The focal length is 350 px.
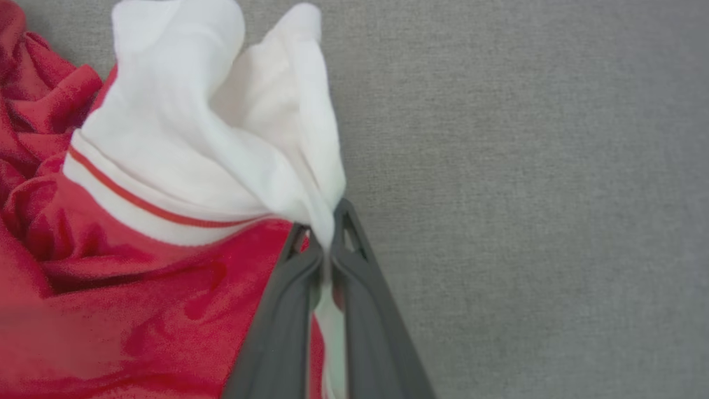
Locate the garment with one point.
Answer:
(85, 255)

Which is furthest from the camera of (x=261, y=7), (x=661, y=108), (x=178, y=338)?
(x=661, y=108)

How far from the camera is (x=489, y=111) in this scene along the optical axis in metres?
0.197

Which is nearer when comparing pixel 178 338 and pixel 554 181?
pixel 178 338

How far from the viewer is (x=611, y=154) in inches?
8.02

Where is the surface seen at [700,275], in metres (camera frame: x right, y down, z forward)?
(0.196, 0.043, 0.204)

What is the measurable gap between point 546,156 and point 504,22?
0.271 ft

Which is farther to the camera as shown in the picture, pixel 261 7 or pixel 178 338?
pixel 261 7

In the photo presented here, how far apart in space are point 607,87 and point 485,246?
12.2cm

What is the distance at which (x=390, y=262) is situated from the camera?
0.603 feet

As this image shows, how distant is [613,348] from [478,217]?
4.04 inches

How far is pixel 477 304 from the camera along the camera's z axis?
18.8 centimetres

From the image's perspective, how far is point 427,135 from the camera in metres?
0.191

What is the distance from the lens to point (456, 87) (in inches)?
7.72

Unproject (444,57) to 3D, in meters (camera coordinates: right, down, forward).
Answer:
(0.051, -0.081, 0.198)

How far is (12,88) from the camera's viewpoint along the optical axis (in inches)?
5.98

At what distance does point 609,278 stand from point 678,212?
59mm

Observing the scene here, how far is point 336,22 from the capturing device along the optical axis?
0.193 metres
